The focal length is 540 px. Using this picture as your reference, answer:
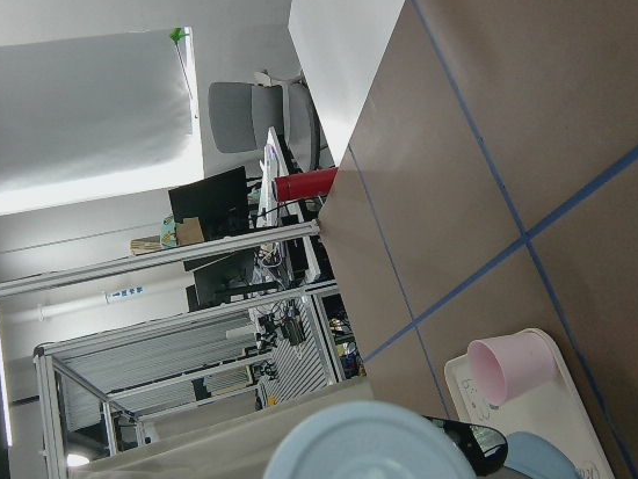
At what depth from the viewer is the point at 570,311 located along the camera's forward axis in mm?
591

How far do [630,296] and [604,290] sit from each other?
30 mm

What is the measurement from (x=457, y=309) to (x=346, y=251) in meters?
0.49

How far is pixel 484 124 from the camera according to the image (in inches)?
26.38

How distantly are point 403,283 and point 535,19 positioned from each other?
567 mm

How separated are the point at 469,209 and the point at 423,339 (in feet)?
1.07

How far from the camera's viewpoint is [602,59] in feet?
1.57

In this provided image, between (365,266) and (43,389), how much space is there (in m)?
1.22

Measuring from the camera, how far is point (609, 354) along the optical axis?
54.7cm

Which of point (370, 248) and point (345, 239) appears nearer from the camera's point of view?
point (370, 248)

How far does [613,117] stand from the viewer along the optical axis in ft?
1.59

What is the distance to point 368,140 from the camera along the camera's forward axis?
3.394 ft

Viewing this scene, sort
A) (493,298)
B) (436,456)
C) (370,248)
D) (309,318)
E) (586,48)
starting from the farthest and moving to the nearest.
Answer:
(309,318) → (370,248) → (493,298) → (586,48) → (436,456)

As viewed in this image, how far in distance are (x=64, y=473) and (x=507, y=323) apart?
1.52 meters

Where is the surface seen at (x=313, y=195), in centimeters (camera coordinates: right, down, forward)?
(-1.3, -11.3, 137.7)

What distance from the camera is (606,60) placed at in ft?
1.57

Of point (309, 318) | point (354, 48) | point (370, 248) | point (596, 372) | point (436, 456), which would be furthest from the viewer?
point (309, 318)

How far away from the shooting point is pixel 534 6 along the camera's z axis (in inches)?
21.49

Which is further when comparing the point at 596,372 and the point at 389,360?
the point at 389,360

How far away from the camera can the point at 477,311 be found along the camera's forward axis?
30.72 inches

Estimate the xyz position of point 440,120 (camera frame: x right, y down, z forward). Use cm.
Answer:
(17.4, -17.1, 76.7)

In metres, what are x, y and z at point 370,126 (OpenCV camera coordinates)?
(0.097, -0.212, 1.009)

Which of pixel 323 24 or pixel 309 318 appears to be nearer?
pixel 323 24
